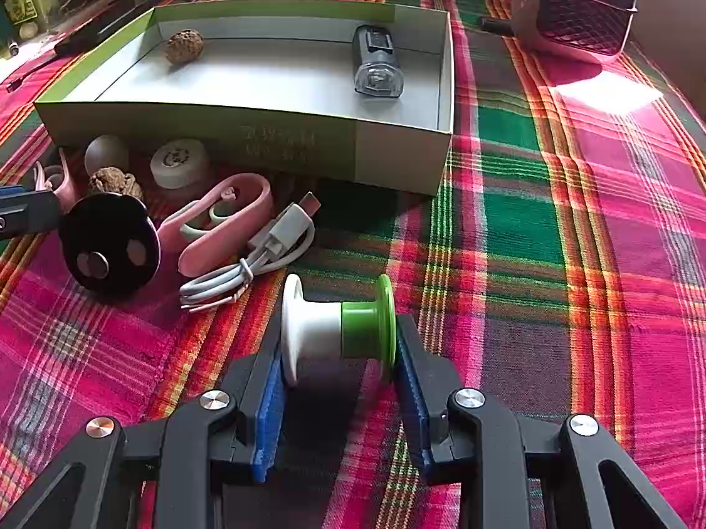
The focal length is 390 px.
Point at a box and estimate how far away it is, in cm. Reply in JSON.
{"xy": [276, 135], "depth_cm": 16.1}
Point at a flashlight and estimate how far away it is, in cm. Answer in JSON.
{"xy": [377, 59], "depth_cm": 20.3}
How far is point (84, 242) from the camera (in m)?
0.128
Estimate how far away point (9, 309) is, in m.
0.130
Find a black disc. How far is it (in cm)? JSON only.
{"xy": [110, 245], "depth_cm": 12.9}
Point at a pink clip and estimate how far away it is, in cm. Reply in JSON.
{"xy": [219, 217], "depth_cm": 14.3}
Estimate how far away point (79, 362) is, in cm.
11.8
